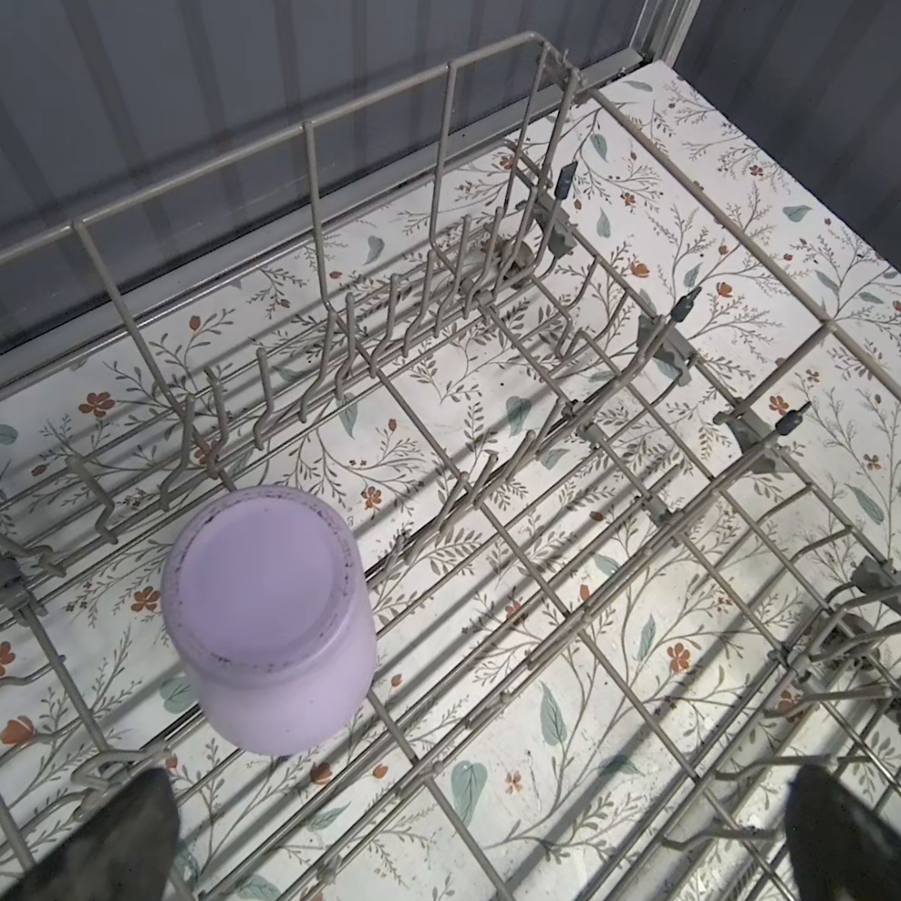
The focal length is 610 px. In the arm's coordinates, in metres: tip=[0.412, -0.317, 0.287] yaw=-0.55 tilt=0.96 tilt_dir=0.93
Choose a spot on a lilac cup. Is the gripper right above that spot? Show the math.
Lilac cup: pixel (270, 619)
Where the gripper would land: (411, 804)
Error right in the image ≈ -0.051 m
Error up in the image ≈ 0.047 m
Image right, in the arm's axes = (cos(yaw), sin(yaw)) = (cos(-0.55), sin(-0.55)) = (0.853, -0.523)
Image up, in the arm's axes = (-sin(yaw), cos(yaw)) = (0.523, 0.853)
Move = error right × image right + error up × image up = -0.051 × (0.853, -0.523) + 0.047 × (0.523, 0.853) = (-0.019, 0.067) m
Goal = tip + move = (0.412, -0.317) + (-0.019, 0.067) = (0.393, -0.250) m
Distance to move = √((-0.019)² + 0.067²) = 0.070 m
Lined up (within 0.02 m)? 0.070 ≥ 0.02, so no
